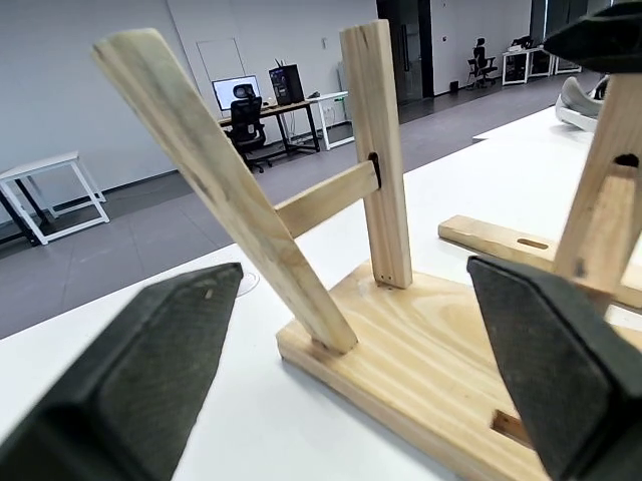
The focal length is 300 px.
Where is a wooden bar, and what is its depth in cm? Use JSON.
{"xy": [235, 190], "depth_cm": 15.7}
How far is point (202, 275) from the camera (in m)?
0.08
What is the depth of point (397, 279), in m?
0.29
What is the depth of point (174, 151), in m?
0.15
